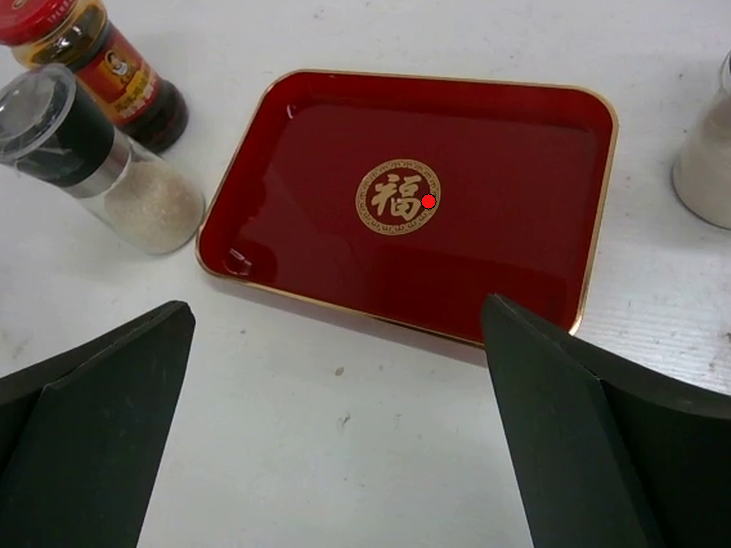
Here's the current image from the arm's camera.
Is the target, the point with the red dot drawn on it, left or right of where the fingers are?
right
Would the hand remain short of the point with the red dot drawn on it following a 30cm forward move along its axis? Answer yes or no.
no
